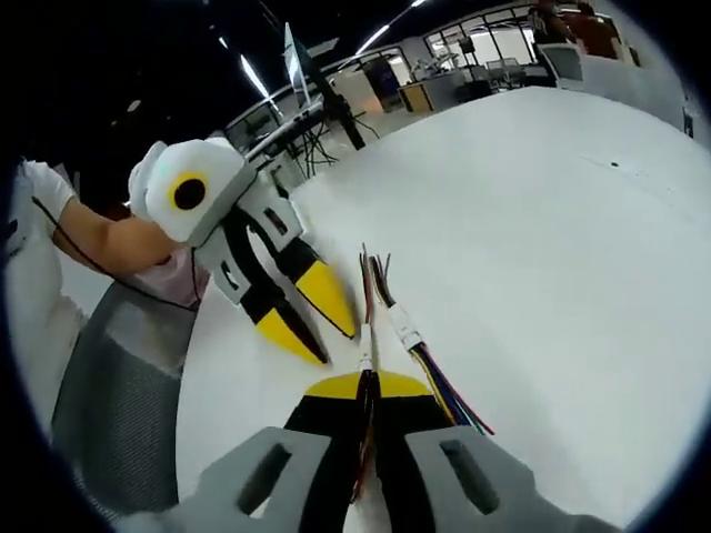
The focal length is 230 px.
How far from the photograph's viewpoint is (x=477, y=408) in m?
0.089

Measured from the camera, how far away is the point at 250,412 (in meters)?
0.141

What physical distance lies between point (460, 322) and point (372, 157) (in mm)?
404

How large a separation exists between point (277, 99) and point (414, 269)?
20.536ft

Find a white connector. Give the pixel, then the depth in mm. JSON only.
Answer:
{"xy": [366, 360], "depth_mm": 128}

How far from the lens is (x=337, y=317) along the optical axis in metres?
0.137

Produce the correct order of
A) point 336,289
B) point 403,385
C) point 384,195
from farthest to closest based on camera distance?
1. point 384,195
2. point 336,289
3. point 403,385

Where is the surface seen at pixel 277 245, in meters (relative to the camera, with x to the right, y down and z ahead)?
(-0.057, -0.015, 0.145)

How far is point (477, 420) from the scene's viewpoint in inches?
3.29

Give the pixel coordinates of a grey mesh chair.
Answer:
(117, 388)

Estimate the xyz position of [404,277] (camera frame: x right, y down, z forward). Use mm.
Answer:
(30, 5, 171)

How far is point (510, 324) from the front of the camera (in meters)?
0.109

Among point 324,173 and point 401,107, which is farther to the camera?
point 401,107

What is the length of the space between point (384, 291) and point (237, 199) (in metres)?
0.128

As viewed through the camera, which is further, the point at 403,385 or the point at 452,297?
the point at 452,297

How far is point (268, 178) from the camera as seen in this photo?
15.8 centimetres

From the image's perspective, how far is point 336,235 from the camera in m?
0.263

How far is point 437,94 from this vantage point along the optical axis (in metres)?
3.434

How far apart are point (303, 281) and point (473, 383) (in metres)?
0.111
